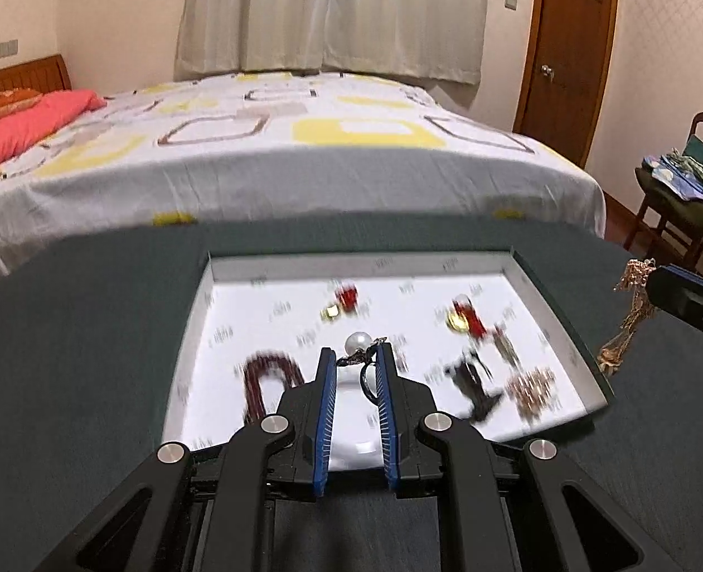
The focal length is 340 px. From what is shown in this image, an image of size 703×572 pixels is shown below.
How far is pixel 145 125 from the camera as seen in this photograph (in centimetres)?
66.7

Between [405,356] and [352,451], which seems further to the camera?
[405,356]

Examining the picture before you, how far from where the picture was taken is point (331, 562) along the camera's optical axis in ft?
0.493

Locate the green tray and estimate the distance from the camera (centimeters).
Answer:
(565, 323), 27.0 centimeters

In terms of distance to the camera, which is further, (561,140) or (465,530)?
(561,140)

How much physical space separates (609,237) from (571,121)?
90.6 cm

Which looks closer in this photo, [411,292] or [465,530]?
[465,530]

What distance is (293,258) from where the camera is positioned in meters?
0.328

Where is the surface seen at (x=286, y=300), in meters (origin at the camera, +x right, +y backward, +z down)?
(-0.061, -0.319, 0.014)

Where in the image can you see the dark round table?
(63, 346)

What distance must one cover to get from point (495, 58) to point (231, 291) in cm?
210.8

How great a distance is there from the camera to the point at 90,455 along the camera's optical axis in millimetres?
174

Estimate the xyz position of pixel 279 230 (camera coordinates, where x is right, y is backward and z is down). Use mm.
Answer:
(-100, -458, -76)

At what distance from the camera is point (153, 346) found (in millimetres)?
267

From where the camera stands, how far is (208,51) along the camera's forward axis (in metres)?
1.338

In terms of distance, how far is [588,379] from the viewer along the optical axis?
232 mm

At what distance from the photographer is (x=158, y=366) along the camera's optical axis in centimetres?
25.1

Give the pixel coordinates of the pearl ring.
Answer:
(359, 352)

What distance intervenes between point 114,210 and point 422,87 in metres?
1.760

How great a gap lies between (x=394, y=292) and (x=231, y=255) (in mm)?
164
